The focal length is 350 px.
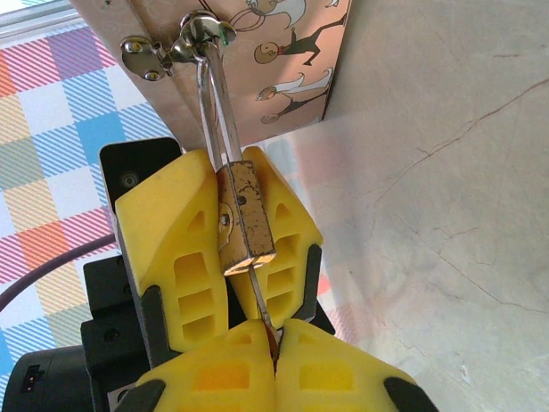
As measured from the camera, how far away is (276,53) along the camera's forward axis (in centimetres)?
14.3

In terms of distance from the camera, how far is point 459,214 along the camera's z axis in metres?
0.113

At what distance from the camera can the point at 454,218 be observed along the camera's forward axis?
0.384 ft

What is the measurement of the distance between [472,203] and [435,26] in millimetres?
52

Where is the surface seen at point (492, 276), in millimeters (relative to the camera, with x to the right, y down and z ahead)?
(66, 22, 107)

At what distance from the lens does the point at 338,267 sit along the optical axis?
320 millimetres

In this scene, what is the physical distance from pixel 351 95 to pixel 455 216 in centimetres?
8.1

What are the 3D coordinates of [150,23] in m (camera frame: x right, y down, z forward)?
(-0.038, -0.055, 0.105)

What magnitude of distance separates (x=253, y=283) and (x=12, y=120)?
79.2 cm

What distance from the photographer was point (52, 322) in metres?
0.692

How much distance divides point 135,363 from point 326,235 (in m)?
0.218

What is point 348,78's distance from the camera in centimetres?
16.6

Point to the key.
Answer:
(263,305)

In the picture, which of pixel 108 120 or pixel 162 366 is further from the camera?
pixel 108 120

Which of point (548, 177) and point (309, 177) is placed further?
point (309, 177)

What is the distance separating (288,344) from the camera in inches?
3.02

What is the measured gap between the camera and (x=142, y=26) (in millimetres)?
104

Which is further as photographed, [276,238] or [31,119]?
[31,119]
